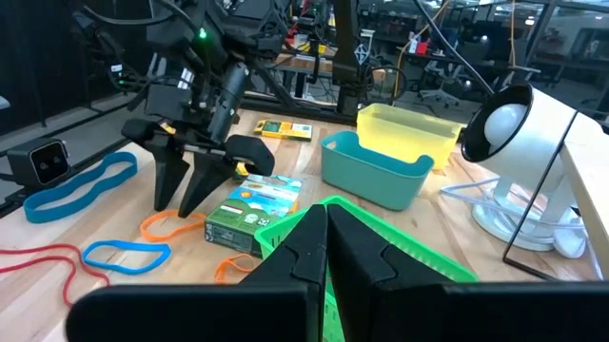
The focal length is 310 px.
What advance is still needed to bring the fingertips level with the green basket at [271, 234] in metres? 0.137
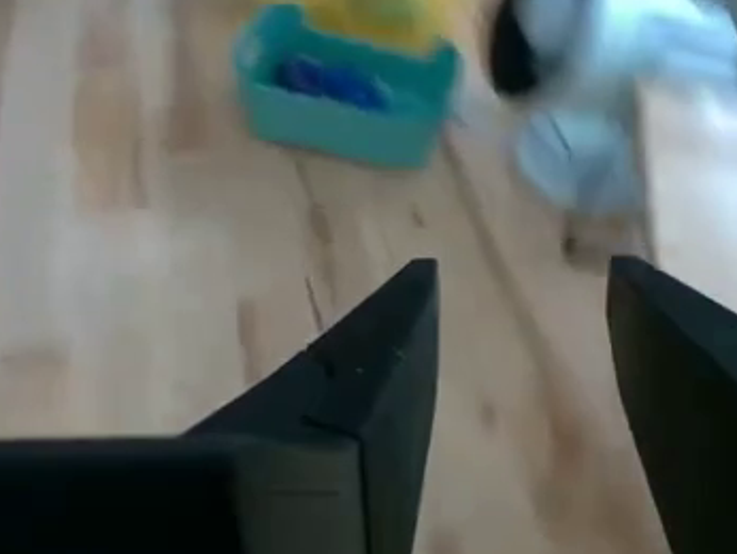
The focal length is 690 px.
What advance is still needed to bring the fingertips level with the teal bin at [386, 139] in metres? 0.369
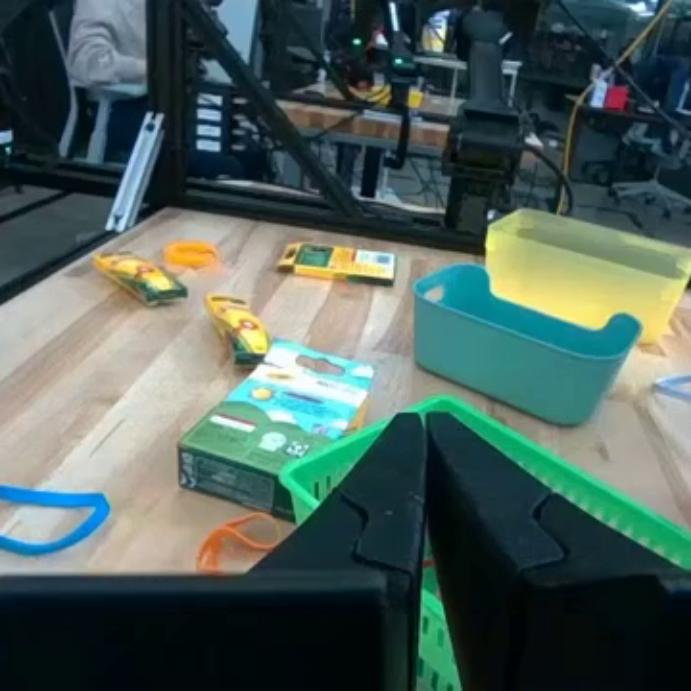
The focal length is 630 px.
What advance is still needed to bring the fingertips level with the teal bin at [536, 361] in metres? 0.284
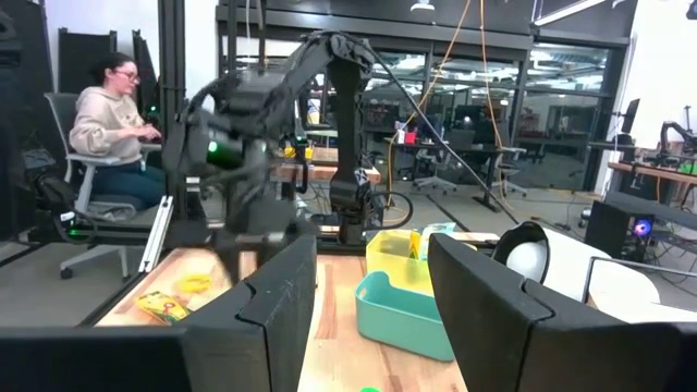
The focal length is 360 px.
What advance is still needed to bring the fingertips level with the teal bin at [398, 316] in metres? 0.265
